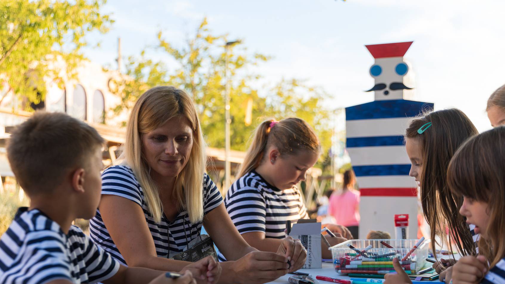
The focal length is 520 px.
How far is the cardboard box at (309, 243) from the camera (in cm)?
255.5
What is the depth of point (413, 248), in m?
2.324
